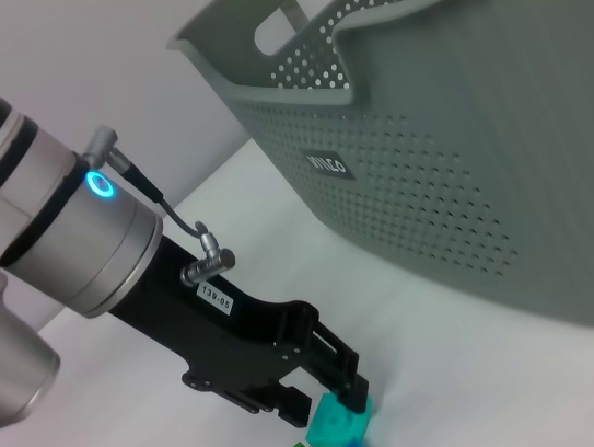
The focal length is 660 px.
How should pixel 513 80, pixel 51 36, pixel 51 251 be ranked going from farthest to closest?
1. pixel 51 36
2. pixel 51 251
3. pixel 513 80

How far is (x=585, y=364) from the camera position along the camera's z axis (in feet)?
1.043

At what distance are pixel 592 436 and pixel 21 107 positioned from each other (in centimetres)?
67.3

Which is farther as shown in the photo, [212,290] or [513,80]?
[212,290]

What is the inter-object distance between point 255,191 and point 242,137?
179mm

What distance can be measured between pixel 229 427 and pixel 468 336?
0.176 m

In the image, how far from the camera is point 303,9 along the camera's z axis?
0.860 metres

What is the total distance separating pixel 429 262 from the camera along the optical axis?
0.399m

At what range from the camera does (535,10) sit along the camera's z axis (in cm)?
22.4

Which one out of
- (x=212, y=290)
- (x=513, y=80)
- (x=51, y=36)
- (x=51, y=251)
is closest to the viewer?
(x=513, y=80)

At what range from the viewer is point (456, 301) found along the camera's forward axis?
0.403 metres

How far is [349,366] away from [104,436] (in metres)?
0.263

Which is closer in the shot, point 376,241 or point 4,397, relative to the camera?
point 4,397

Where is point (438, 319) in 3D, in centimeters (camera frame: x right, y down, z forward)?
(8.6, 5.9, 40.2)

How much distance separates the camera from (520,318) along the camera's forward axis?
363 mm

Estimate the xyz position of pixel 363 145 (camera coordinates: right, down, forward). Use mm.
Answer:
(34, -40, 337)

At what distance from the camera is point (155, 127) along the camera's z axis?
0.825 m

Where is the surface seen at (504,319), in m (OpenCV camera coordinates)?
(0.117, 0.054, 0.369)

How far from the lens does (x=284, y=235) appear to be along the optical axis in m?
0.603

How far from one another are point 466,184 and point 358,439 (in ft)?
0.514

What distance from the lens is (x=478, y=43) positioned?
0.230 m

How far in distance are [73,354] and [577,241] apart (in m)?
0.547

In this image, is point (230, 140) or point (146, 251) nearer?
point (146, 251)
